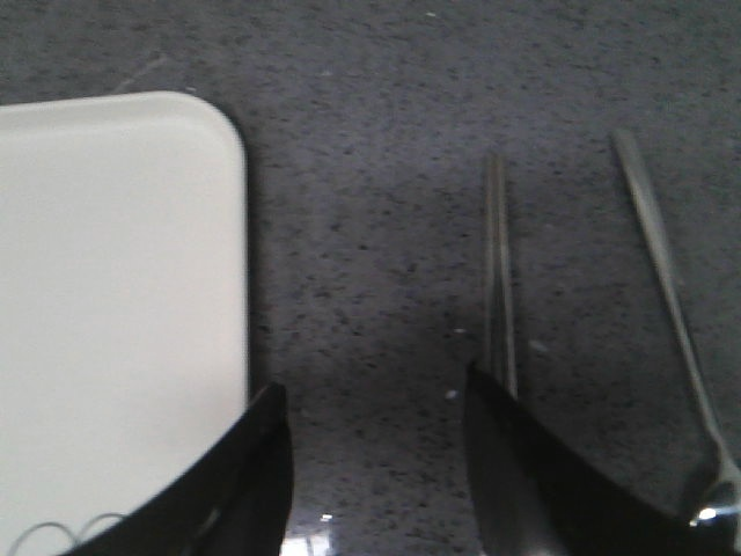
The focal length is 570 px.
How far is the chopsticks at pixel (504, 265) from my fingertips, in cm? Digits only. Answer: 12.5
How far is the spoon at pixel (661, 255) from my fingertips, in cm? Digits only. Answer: 16.3
